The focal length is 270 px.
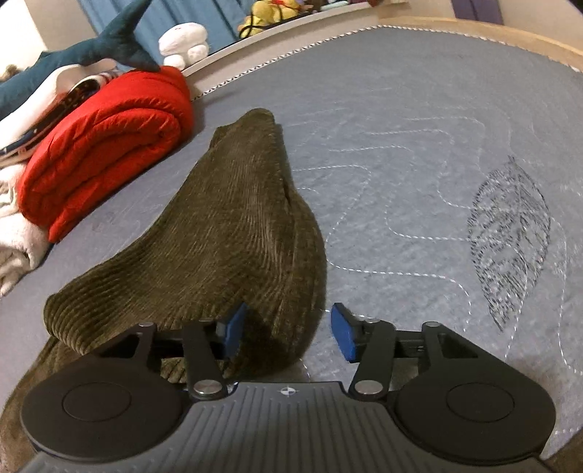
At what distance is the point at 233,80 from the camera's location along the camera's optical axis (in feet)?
3.10

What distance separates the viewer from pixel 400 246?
7.57 inches

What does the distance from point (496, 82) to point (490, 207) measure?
12.29 inches

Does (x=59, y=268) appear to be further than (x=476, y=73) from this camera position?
Yes

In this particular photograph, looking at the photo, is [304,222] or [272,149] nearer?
[304,222]

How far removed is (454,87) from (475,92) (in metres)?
0.04

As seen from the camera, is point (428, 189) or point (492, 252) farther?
point (428, 189)

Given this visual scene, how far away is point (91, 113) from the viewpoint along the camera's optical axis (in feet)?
1.51

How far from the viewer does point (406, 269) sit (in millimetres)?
179

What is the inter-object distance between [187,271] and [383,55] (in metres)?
0.66

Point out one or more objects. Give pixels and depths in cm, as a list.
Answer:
- pants [233,226]: 23.3 cm

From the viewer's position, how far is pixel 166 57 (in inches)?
34.97

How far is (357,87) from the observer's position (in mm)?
417

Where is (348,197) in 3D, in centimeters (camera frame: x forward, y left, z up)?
(24.7, -5.5, 4.4)

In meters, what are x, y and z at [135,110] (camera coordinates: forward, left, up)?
(0.502, 0.354, 0.309)

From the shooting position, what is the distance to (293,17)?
0.92 m

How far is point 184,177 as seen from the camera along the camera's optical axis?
44.4 cm

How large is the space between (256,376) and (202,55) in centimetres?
121.8
